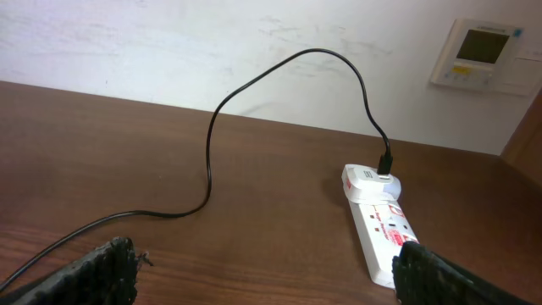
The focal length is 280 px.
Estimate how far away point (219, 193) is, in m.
0.381
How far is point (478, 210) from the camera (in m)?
0.440
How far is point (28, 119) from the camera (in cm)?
47.3
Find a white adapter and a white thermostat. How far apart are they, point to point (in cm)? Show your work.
White adapter: at (371, 190), depth ≈ 35.7 cm
White thermostat: at (478, 50), depth ≈ 52.3 cm
Difference in the image plane ≈ 36.5 cm
Depth difference = 52.3 - 35.7 = 16.6 cm
Straight-line distance = √(difference in the image plane² + depth difference²) = √(36.5² + 16.6²) = 40.1 cm
